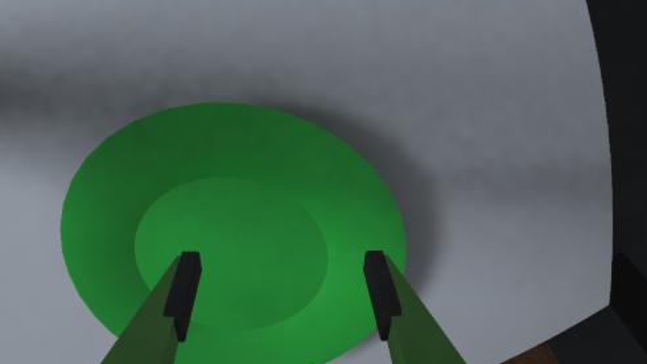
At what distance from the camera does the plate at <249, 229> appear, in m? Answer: 0.22 meters, roughly.
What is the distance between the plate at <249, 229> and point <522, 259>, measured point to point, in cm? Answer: About 18 centimeters.
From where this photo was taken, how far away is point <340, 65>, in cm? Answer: It's about 19 centimeters away.
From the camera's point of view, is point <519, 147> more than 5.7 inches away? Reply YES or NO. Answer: YES
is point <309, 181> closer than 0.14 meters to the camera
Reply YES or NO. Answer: NO
